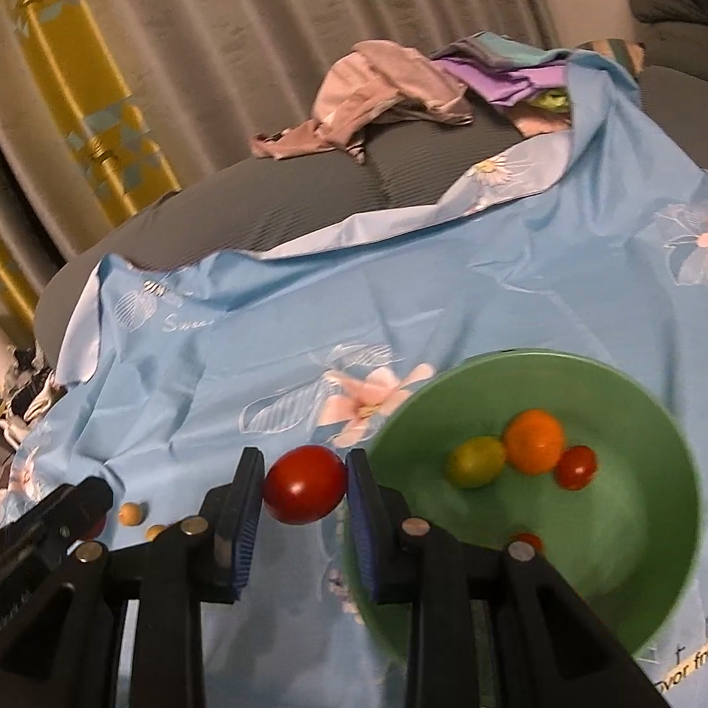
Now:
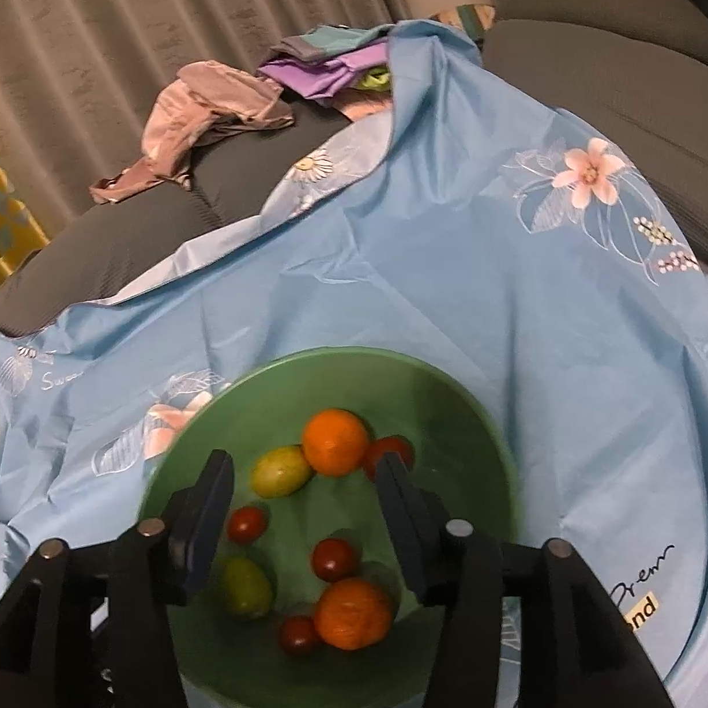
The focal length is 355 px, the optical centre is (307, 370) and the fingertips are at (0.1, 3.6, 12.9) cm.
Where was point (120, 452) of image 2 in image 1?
[279, 412]
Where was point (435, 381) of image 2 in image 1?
[647, 403]
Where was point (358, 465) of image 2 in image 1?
[552, 467]
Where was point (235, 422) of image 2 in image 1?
[445, 408]
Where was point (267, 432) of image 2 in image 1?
[469, 421]
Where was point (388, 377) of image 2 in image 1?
[595, 390]
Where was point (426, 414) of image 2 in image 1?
[619, 432]
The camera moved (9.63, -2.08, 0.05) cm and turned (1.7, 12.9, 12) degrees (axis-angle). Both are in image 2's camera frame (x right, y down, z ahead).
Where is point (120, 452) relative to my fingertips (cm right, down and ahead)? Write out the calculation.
Match in image 1: (279, 412)
Lens distortion: too large to triangulate
Depth ~ 30.3 cm
Right of the camera ~ -18.1 cm
Down from the camera ~ 7.9 cm
Offset = (right, down, depth) - fingertips = (-18.1, 7.9, 30.3) - (0.1, 3.6, 12.9) = (-18.2, 4.3, 17.4) cm
Between the fingers? no
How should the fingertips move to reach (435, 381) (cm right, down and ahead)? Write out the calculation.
Match in image 1: (647, 403)
Lens distortion: too large to triangulate
Depth ~ 17.4 cm
Right of the camera ~ 6.6 cm
Down from the camera ~ 0.6 cm
Offset = (right, down, depth) - fingertips = (6.6, 0.6, 17.4) - (0.1, 3.6, 12.9) = (6.5, -3.0, 4.5) cm
Between the fingers? no
